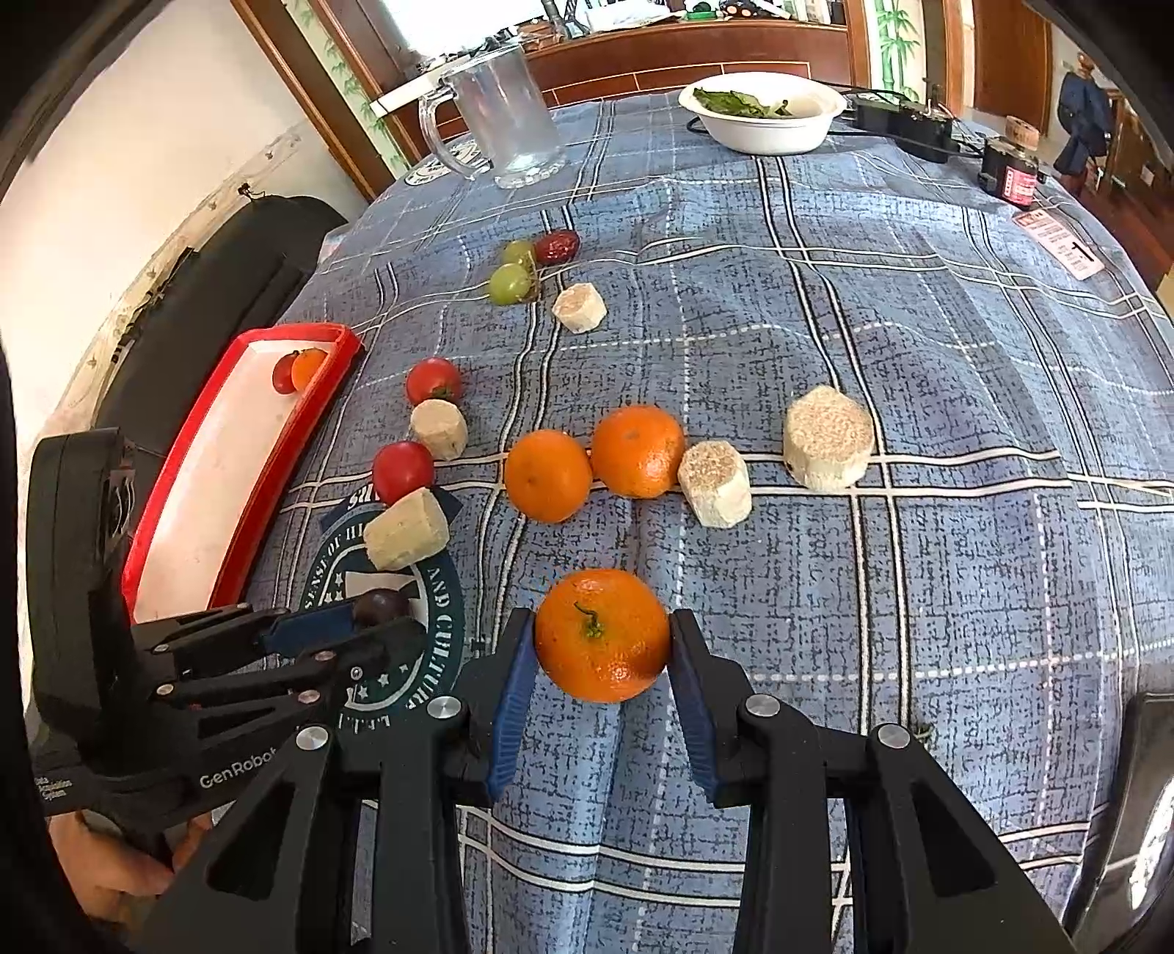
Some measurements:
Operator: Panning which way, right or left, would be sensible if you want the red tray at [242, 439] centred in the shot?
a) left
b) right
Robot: a
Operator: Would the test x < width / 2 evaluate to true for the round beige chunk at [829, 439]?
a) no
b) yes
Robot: a
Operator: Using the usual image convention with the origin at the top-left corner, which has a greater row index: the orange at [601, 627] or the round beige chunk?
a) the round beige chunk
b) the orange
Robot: b
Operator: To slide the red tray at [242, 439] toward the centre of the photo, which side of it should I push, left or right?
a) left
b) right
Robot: a
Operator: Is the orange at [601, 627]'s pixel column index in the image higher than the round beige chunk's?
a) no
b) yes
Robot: a
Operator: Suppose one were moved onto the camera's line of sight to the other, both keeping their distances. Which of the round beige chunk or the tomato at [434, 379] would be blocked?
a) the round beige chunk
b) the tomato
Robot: b
